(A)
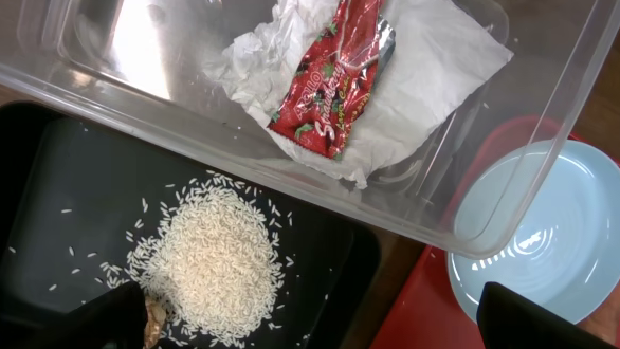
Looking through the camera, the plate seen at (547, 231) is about 31.6 cm away.
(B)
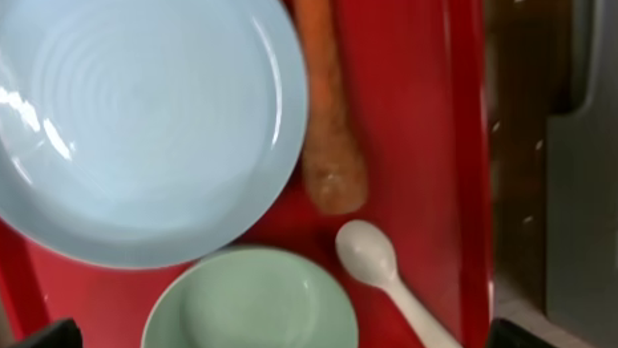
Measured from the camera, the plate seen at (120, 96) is 23.6 cm away.
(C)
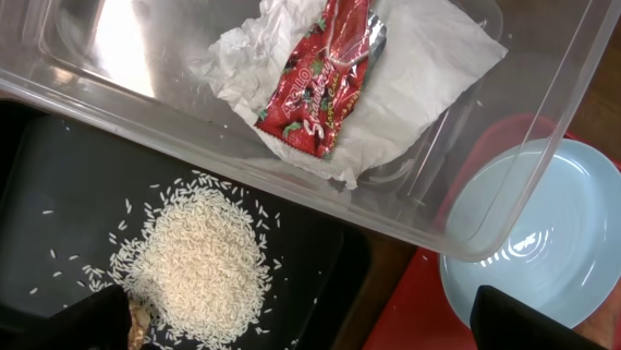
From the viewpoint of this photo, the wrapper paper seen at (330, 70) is 23.7 cm away.
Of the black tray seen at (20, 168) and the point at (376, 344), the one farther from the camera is the point at (376, 344).
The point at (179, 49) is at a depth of 24.6 cm.
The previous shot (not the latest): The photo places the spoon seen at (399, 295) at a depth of 28.7 cm.
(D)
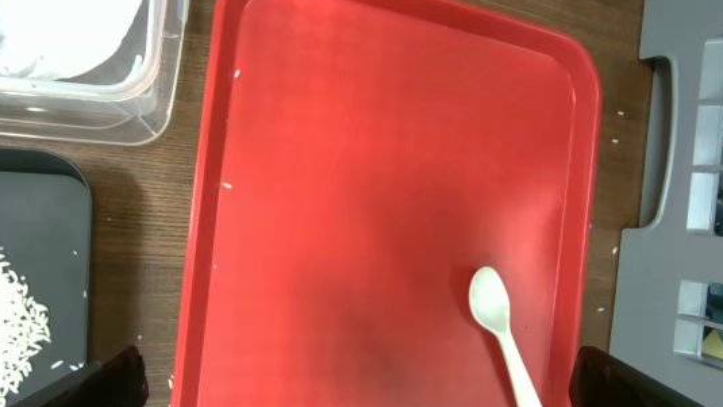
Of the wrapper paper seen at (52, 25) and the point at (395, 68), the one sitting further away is the point at (395, 68).
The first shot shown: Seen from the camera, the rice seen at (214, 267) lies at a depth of 27.7 cm.
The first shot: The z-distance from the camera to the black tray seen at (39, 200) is 25.3 cm.
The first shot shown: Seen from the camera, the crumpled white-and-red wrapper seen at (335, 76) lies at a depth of 23.7 cm.
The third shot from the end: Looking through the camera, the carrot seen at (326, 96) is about 23.6 cm away.
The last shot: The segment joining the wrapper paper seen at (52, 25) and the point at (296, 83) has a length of 13.6 cm.
